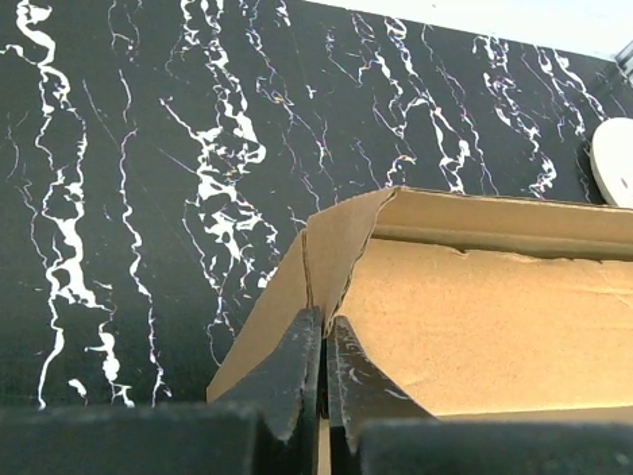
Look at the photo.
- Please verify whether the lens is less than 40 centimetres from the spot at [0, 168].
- yes
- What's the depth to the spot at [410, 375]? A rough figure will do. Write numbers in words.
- fifteen centimetres
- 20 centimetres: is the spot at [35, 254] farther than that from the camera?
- yes
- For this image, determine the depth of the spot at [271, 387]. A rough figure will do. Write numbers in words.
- nine centimetres
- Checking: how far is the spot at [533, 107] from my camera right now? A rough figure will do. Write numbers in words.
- sixty centimetres
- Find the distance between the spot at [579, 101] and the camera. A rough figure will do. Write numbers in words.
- sixty-five centimetres
